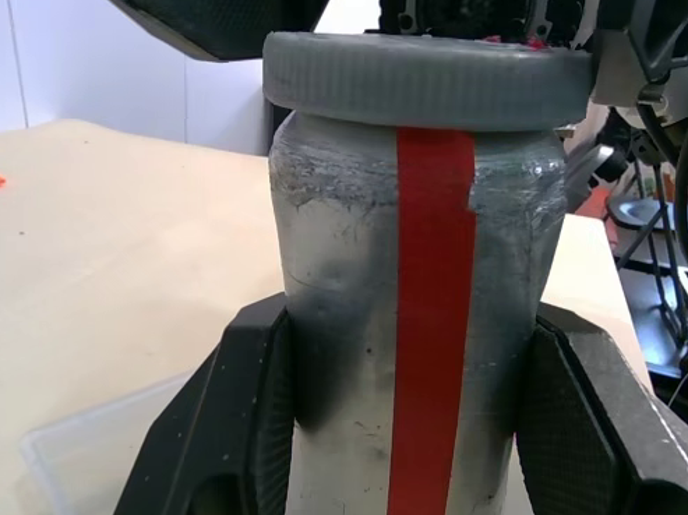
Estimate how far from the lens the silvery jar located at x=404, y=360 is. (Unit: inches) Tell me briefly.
2.9 inches.

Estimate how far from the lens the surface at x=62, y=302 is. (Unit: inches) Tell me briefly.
14.1 inches.

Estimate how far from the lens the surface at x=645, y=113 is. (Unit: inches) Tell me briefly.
9.2 inches.

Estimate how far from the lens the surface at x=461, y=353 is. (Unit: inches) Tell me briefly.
2.9 inches.

